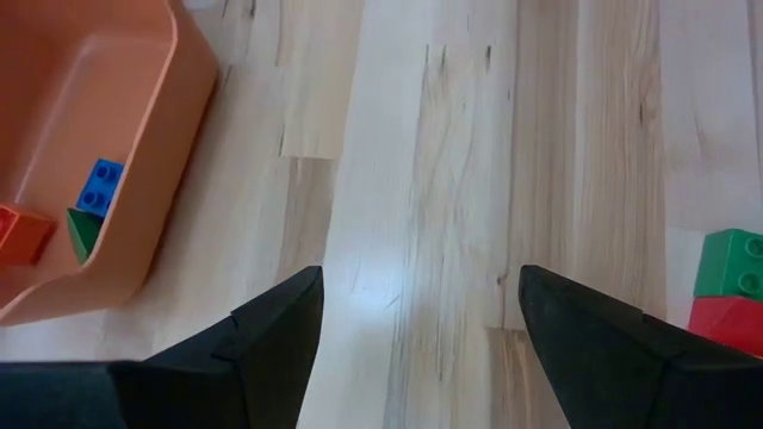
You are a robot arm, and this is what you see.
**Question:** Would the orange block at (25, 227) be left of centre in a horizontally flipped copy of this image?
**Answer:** no

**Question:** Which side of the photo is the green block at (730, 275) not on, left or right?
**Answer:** left

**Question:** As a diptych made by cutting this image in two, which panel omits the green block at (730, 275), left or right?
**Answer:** left

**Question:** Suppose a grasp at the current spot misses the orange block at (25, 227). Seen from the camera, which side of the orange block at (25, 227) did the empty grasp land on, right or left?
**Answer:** right

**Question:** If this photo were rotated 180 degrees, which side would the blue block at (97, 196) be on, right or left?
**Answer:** right

